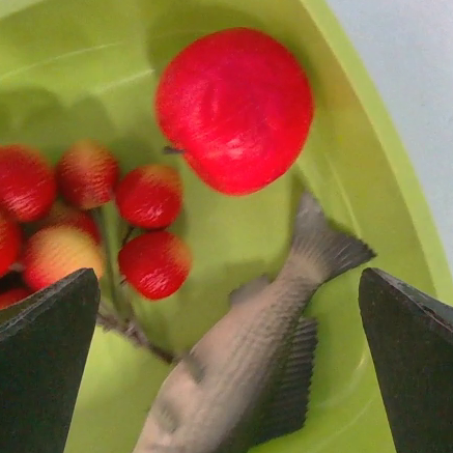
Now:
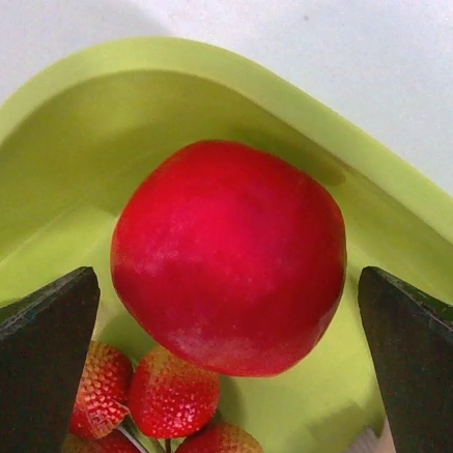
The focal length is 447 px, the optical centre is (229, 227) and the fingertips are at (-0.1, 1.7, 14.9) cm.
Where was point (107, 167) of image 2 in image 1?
[161, 26]
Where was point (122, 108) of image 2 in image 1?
out of view
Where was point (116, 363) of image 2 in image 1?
[113, 164]
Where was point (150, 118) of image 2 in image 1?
out of view
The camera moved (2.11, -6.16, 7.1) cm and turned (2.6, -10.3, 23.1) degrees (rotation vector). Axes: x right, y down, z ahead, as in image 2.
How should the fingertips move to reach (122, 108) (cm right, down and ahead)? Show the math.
Same point in image 1: out of view, so can't triangulate
Depth ≈ 13.1 cm
Right of the camera = (x - centre x) * depth / focal length = (122 - 229) * 13.1 / 447 = -3.1 cm
Down from the camera = (y - centre y) * depth / focal length = (108 - 227) * 13.1 / 447 = -3.5 cm
Offset = (right, down, depth) - fingertips = (-3.1, -3.5, 13.1) - (-0.1, 1.7, 14.9) = (-3.0, -5.2, -1.8) cm
Between the fingers? no
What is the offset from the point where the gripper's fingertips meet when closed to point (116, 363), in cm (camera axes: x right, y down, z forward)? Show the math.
Same point in image 1: (113, 164)
Lens distortion: small
With the camera's turn undone = (113, 164) rotated by (-2.6, 10.3, -23.1) degrees = (183, 219)
Shift in y = 219 - 363 = -144 px
Pixels from centre = 219 - 227 = -8 px
Depth = (focal length * move down - pixels from centre * move ahead) / shift = (447 * (-6.16) - (-8) * 7.1) / (-144) = (-2753.52 - (-56.8)) / (-144) = -2696.72 / (-144) = 18.7 cm
Right of the camera = (x - centre x) * depth / focal length = (116 - 229) * 18.7 / 447 = -4.7 cm
Down from the camera = (y - centre y) * depth / focal length = (363 - 227) * 18.7 / 447 = 5.7 cm
Offset = (right, down, depth) - fingertips = (-4.7, 5.7, 18.7) - (-0.1, 1.7, 14.9) = (-4.6, 4.0, 3.8) cm
Between the fingers? no
